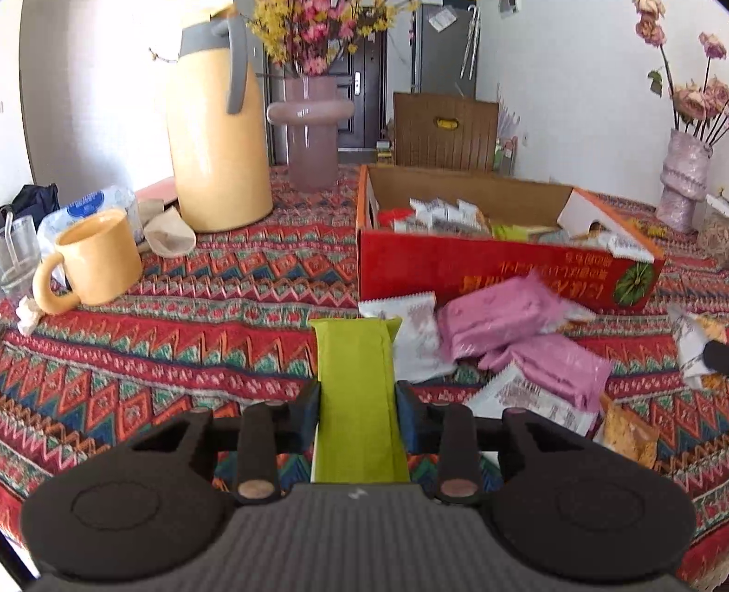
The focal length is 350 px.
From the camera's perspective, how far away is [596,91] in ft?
3.238

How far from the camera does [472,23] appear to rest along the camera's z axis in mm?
2220

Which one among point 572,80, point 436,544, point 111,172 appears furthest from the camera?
point 111,172

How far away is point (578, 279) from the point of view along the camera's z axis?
0.277 metres

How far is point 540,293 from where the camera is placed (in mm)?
232

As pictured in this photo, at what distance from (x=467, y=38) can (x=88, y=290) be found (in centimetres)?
325.2

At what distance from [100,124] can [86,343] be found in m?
3.346

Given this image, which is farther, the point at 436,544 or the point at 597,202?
the point at 597,202

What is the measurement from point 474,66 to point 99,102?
3397 mm

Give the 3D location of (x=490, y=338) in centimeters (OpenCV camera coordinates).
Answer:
(8.7, 2.9, 22.8)

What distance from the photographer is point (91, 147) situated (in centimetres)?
232.0

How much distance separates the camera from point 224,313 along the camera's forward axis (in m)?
0.286

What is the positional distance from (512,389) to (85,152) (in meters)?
3.827

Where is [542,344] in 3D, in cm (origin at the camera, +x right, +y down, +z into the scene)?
(13.0, 3.4, 22.8)

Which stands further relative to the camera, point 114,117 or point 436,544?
point 114,117

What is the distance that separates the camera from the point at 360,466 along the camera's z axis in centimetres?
11.2

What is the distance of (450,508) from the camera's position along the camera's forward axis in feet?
0.173

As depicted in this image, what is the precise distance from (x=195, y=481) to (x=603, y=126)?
1525 millimetres

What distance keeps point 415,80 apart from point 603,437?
125.04 inches

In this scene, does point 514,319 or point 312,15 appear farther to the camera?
point 312,15

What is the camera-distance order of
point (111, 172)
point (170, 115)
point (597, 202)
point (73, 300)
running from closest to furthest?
point (73, 300) < point (170, 115) < point (597, 202) < point (111, 172)

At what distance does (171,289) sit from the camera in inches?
12.58

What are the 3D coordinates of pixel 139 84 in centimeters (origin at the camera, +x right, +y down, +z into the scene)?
(-187.0, -179.5, 204.5)
